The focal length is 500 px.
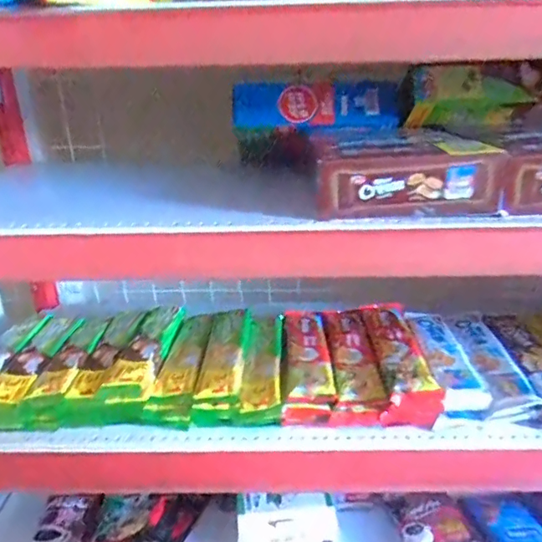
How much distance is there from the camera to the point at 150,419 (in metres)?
0.563

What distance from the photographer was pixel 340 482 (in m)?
0.520

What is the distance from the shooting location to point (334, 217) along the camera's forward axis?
0.453 meters

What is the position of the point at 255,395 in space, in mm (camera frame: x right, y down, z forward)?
(-17, 139, 566)

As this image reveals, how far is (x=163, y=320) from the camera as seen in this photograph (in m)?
0.700

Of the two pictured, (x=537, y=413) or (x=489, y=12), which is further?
(x=537, y=413)

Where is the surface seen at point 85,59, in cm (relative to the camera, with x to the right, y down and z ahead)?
(-24.8, -28.3, 67.7)

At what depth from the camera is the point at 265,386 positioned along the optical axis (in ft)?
1.876

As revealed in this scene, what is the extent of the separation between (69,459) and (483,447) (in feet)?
1.449

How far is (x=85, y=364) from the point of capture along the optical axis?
628 mm

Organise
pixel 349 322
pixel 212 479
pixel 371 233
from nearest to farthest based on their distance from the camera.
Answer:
pixel 371 233 → pixel 212 479 → pixel 349 322

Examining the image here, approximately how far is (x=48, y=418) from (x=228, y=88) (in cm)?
43.1

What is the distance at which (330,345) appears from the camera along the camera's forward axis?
65.1 cm

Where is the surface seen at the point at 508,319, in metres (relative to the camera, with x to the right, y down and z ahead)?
(0.317, 0.064, 0.672)

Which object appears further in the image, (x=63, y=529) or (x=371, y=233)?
(x=63, y=529)

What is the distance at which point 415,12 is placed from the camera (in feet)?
1.327

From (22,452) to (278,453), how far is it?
272 millimetres

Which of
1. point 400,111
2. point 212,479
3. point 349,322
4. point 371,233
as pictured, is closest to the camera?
point 371,233

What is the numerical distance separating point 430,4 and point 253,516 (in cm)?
56.5

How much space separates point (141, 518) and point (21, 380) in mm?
239

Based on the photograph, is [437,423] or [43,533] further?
[43,533]

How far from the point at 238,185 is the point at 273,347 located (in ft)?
0.751

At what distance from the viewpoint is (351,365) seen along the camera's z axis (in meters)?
0.600
